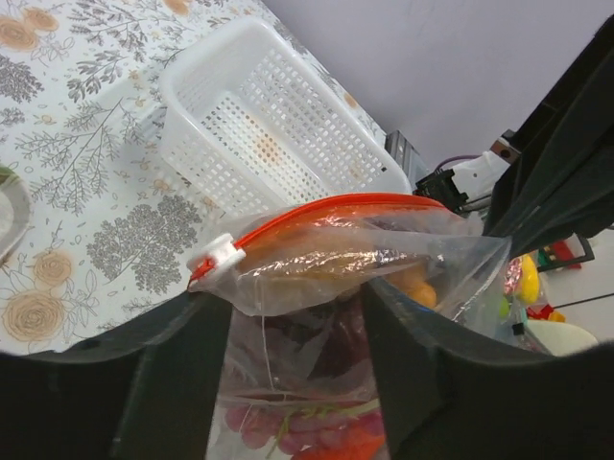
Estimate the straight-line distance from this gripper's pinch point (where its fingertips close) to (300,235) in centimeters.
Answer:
1.8

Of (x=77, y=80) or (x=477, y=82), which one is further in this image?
(x=477, y=82)

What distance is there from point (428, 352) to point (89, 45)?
501 mm

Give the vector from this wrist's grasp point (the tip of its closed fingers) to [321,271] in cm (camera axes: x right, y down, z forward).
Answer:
(1.0, -0.4, -0.7)

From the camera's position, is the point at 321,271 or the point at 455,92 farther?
the point at 455,92

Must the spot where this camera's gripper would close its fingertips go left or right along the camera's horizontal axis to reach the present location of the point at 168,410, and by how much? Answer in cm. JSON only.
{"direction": "left", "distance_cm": 2.2}

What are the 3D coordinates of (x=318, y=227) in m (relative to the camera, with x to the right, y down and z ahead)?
(0.008, -0.003, 0.158)

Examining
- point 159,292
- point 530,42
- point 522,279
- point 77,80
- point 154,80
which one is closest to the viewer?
point 159,292

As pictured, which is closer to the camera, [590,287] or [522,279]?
[522,279]

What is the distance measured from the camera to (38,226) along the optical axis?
12.40 inches

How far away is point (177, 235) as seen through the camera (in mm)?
402

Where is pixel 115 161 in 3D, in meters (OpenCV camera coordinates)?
(-0.190, -0.075, 0.387)

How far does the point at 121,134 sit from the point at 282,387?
0.356 m

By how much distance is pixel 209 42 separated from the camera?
39.8 centimetres

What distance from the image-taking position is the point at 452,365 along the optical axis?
0.057 m

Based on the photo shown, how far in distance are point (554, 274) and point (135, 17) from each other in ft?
10.005

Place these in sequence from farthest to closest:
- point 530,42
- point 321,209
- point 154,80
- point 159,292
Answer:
point 530,42
point 154,80
point 159,292
point 321,209

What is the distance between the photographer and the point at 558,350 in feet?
4.197

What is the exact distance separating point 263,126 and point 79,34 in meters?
0.258

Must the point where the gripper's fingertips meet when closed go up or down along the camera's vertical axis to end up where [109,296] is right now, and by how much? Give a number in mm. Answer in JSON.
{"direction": "down", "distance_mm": 38}

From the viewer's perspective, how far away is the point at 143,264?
1.189 feet

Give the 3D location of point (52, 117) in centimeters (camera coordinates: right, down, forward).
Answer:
(-24.0, -11.3, 36.1)

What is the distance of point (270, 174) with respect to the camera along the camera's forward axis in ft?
1.787

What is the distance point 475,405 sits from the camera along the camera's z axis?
0.171 ft

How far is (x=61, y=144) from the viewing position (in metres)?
0.356

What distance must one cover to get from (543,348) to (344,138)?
78.7 centimetres

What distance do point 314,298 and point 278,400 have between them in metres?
0.051
